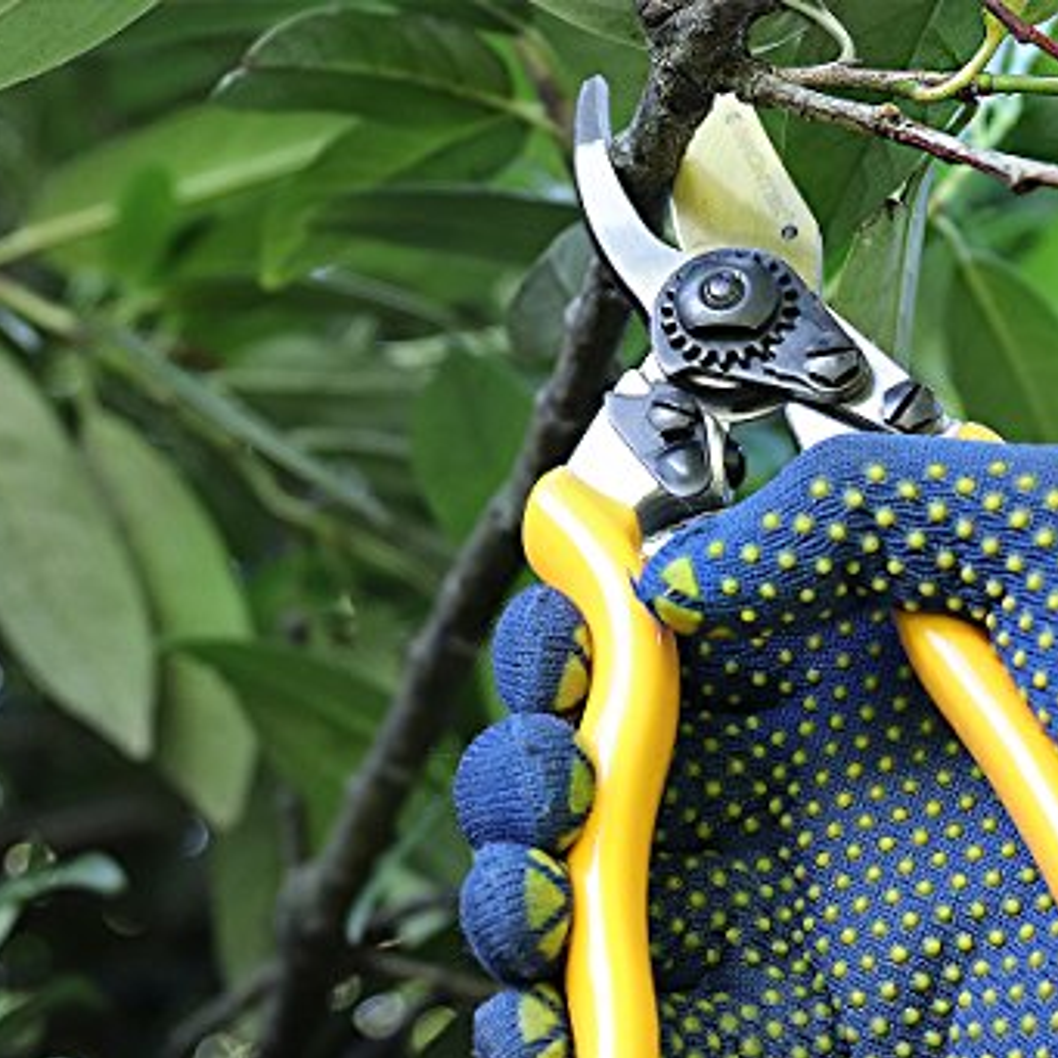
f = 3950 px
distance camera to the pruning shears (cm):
62.8
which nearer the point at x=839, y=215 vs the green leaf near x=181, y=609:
point at x=839, y=215
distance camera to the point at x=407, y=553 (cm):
102.3
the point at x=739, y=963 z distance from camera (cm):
66.3
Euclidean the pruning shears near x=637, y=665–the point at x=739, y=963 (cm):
6.2
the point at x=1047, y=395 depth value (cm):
84.0
